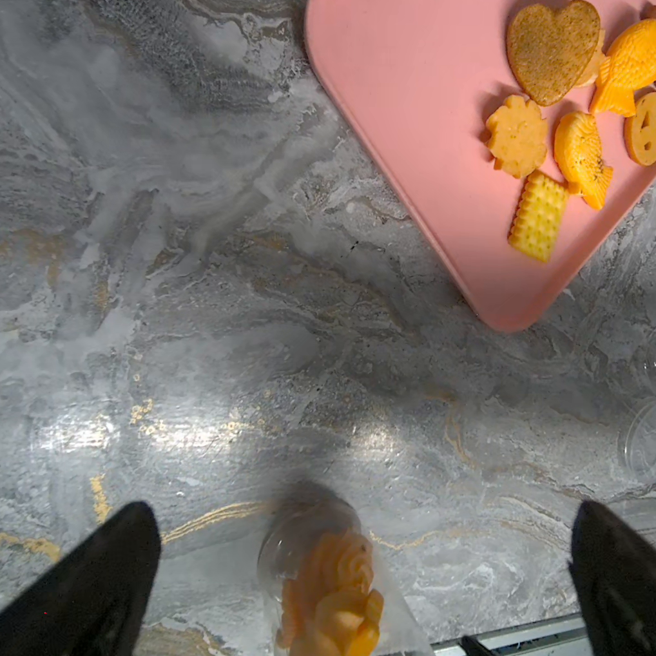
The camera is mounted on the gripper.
need width of the brown heart at pixel <551, 38>
Somewhere near 4.8 cm.
Depth to the pink tray at pixel <413, 4>, please.
Roughly 22.9 cm.
